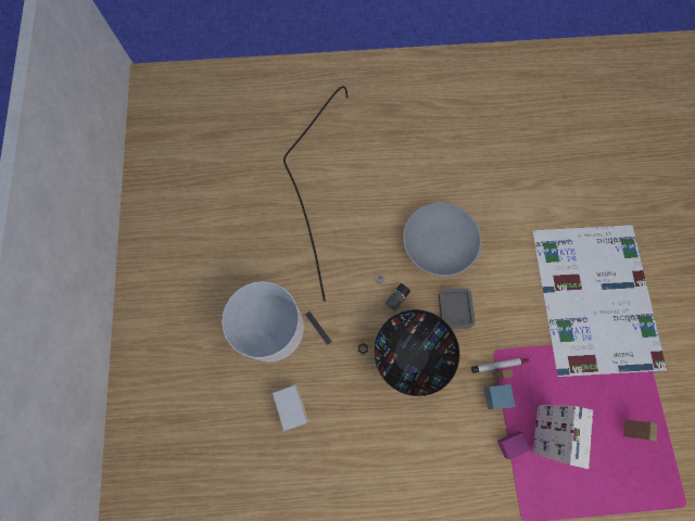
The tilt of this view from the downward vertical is 16 deg.
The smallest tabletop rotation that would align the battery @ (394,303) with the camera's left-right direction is 50 deg.
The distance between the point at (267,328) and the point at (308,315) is 8.4 cm.
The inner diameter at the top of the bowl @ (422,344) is 15.2 cm.
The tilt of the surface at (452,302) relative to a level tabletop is 0 deg.
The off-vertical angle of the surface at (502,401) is 90 deg.
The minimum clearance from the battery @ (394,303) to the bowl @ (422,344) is 3.2 cm.
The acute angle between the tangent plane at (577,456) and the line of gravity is 89 deg.
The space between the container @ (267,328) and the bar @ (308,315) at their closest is 0.7 cm.
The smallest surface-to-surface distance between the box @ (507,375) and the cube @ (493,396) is 1.2 cm.
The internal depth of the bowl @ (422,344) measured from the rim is 7.2 cm.
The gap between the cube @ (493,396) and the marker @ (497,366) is 2.9 cm.
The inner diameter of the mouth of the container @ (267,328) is 13.2 cm.
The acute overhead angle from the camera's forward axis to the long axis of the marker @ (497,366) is 81 deg.
